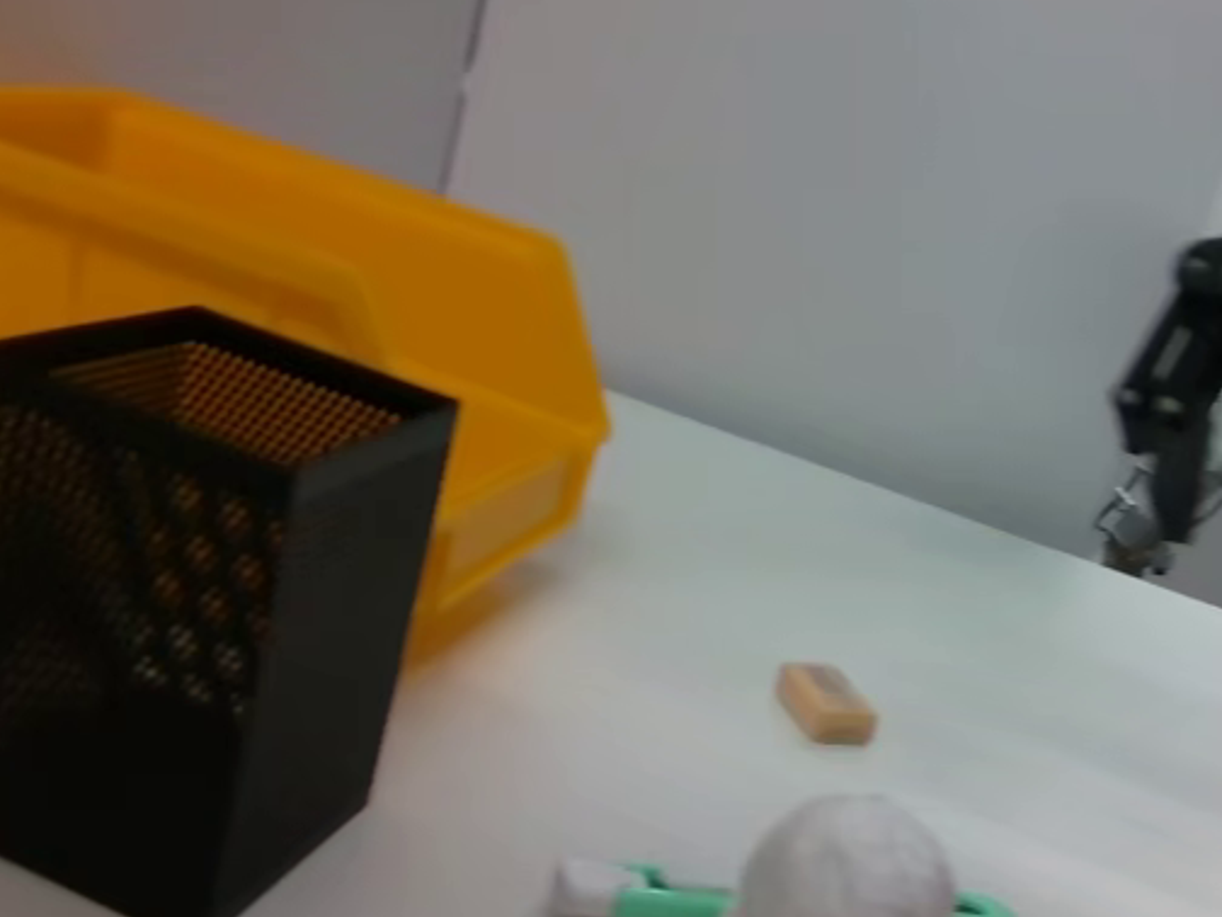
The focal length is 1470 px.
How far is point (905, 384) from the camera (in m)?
0.818
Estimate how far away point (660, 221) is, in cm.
82.1
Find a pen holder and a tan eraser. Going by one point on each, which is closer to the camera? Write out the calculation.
Pen holder: pixel (204, 491), depth ≈ 28.0 cm
Tan eraser: pixel (820, 692), depth ≈ 48.2 cm
Comparison: 28.0 < 48.2
Answer: pen holder
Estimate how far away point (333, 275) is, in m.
0.384
